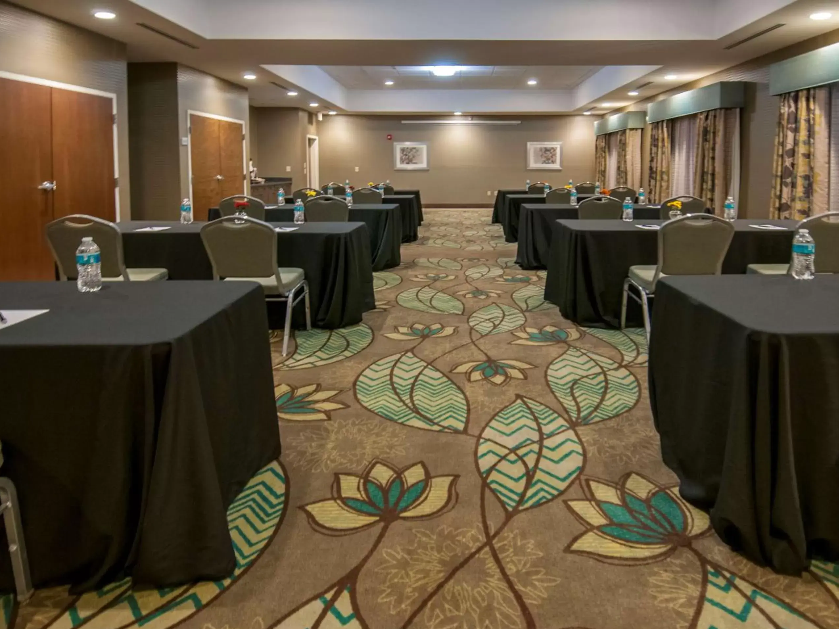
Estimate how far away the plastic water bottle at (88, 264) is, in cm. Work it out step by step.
Opposite edges: (87, 236), (90, 292)
Actual size ≈ 20.5 cm
Size in pixels = √((90 - 87)² + (292 - 236)²) = 56 px
Focal length ≈ 690 px
Distance = focal length · actual size / size in pixels = 690 · 20.5 / 56 = 252.6 cm
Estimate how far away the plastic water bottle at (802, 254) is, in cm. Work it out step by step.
Opposite edges: (802, 228), (802, 279)
Actual size ≈ 20.6 cm
Size in pixels = 279 - 228 = 51 px
Distance = focal length · actual size / size in pixels = 690 · 20.6 / 51 = 278.7 cm
